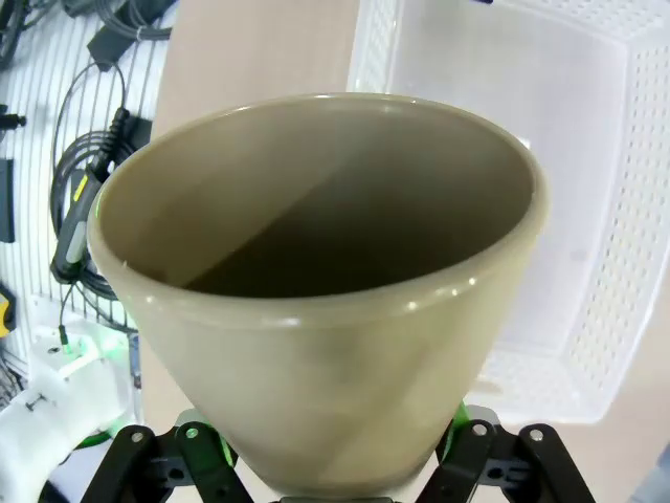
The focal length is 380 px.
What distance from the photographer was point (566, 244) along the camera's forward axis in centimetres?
25.0

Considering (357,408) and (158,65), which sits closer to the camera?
(357,408)

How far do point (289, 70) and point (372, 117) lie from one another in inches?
7.18

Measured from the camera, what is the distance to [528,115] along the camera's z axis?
232 millimetres

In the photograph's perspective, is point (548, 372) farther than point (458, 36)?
Yes

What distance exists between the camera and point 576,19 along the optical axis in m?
0.203

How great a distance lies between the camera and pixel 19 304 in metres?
0.546

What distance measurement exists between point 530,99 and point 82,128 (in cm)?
54.5

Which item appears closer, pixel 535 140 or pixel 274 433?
pixel 274 433

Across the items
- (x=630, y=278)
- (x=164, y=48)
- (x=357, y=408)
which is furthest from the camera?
(x=164, y=48)

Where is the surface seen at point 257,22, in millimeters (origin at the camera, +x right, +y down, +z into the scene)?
(-59, -181, 241)

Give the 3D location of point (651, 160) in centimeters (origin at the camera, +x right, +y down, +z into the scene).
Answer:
(22.9, -7.5, 20.1)

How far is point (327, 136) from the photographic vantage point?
0.106m

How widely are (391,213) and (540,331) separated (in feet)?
0.736

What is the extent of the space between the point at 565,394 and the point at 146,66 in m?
0.565

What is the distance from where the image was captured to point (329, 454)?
0.072 metres

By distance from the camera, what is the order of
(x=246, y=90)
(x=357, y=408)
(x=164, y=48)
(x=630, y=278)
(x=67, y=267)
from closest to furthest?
(x=357, y=408), (x=630, y=278), (x=246, y=90), (x=164, y=48), (x=67, y=267)

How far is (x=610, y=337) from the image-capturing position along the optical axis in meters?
0.219

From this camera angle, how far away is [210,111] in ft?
0.867

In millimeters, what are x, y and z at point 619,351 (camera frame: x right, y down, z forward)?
(193, 59, 205)

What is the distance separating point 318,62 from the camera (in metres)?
0.245

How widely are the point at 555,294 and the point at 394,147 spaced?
226 mm

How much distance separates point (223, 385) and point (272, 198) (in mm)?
67
